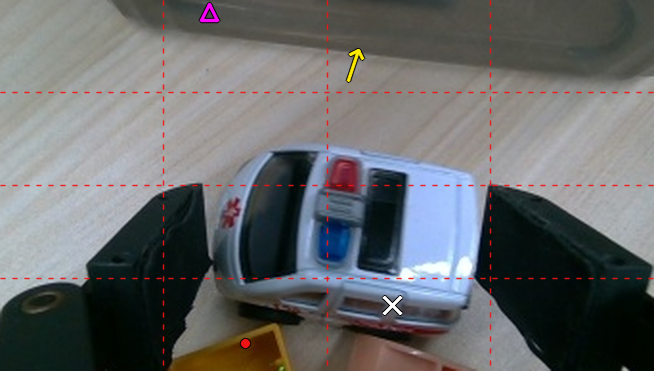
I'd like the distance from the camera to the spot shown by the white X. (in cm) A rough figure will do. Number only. 9
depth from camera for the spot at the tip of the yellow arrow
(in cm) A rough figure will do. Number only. 14
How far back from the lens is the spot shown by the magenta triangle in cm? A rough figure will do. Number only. 14
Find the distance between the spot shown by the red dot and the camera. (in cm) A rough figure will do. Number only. 9
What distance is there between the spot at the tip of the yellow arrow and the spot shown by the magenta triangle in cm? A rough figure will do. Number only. 5
